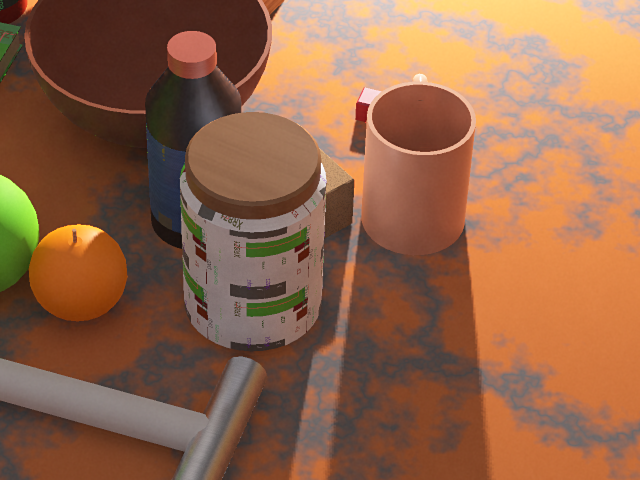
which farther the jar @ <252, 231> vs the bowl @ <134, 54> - The bowl.
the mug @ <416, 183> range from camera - 124.3 centimeters.
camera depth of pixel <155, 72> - 140.4 centimeters.
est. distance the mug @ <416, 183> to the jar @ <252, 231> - 14.4 centimeters.
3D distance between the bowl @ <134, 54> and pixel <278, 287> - 29.9 centimeters.
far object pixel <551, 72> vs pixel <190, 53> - Pixel <551, 72>.
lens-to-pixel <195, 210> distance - 115.4 centimeters.
